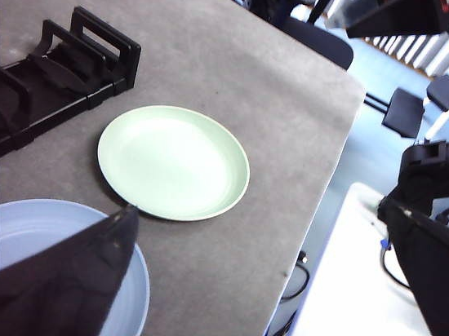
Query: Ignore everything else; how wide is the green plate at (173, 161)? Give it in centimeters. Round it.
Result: roughly 20 cm
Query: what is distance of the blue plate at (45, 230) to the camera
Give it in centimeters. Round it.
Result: It's about 38 cm away.
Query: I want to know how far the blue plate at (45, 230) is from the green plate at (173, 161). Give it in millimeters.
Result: They're about 178 mm apart.
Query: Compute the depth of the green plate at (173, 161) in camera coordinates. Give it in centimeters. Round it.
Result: Close to 52 cm.
